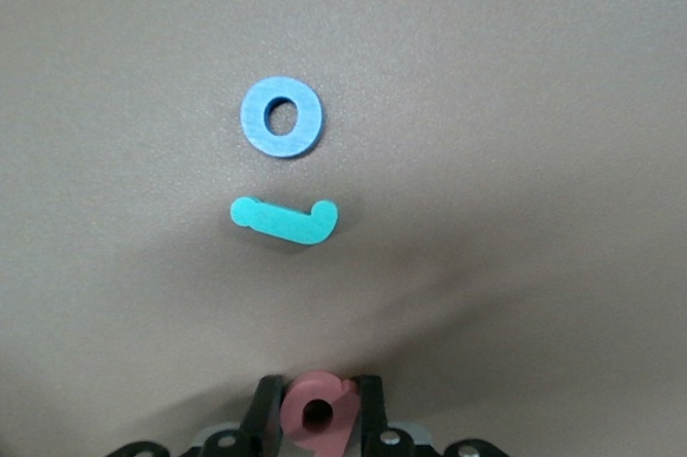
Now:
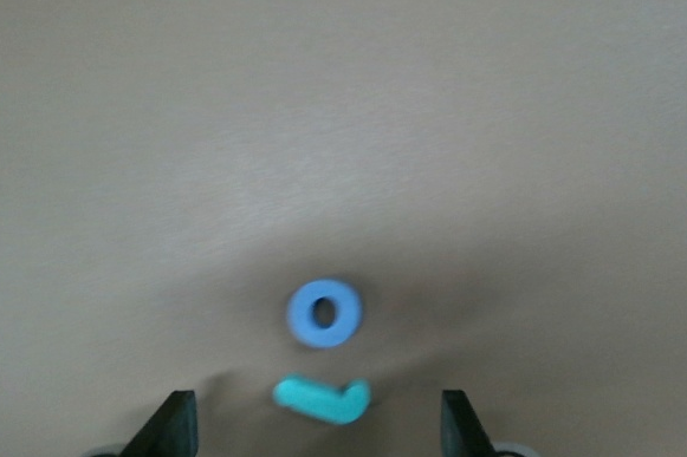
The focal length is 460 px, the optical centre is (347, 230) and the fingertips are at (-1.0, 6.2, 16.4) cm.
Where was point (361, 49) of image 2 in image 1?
out of view
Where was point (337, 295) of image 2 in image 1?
[294, 94]
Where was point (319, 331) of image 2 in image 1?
[275, 138]
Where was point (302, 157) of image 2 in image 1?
out of view
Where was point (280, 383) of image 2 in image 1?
[237, 201]
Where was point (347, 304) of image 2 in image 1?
[306, 104]
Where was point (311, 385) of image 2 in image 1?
[271, 204]
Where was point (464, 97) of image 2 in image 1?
out of view
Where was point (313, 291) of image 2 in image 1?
[266, 90]
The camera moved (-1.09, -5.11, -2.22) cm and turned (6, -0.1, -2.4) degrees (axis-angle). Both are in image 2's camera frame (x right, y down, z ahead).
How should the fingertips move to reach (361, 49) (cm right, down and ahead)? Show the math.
Match in image 1: out of view, so can't triangulate
Estimated depth ~ 17.3 cm
Right of the camera = (x - centre x) * depth / focal length = (361 - 347) * 17.3 / 460 = 0.5 cm
Down from the camera = (y - centre y) * depth / focal length = (49 - 230) * 17.3 / 460 = -6.8 cm
From the fingertips = (right, down, depth) - fingertips = (0.5, -6.8, 17.3) - (-1.0, 6.2, 16.4) = (1.5, -13.0, 0.9) cm
Would the fingertips close on that exact spot? no
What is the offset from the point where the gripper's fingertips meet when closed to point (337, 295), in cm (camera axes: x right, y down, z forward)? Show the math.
Match in image 1: (294, 94)
Lens distortion: small
With the camera's turn undone = (294, 94) rotated by (-6, 0.1, 2.4) degrees = (301, 143)
Shift in y = 143 - 295 = -152 px
Pixels from centre = 143 - 230 = -87 px
Depth = (focal length * move down - pixels from centre * move ahead) / shift = (460 * (-5.11) - (-87) * (-2.22)) / (-152) = (-2350.6 - 193.14) / (-152) = -2543.74 / (-152) = 16.7 cm
Right of the camera = (x - centre x) * depth / focal length = (337 - 347) * 16.7 / 460 = -0.4 cm
Down from the camera = (y - centre y) * depth / focal length = (295 - 230) * 16.7 / 460 = 2.4 cm
From the fingertips = (right, down, depth) - fingertips = (-0.4, 2.4, 16.7) - (-1.0, 6.2, 16.4) = (0.6, -3.8, 0.3) cm
Would the fingertips close on that exact spot? no
